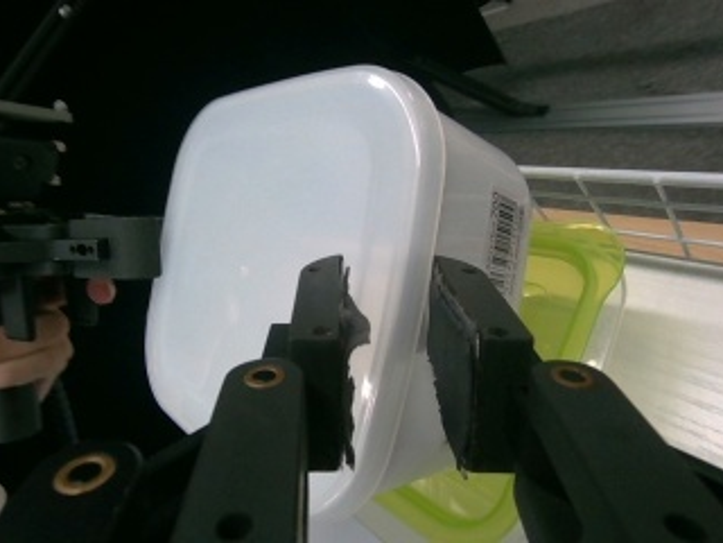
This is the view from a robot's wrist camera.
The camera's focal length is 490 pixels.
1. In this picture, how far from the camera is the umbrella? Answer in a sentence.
I can't see the umbrella here.
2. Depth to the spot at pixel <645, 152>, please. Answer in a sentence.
That's 48.9in.
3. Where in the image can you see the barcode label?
<509, 231>
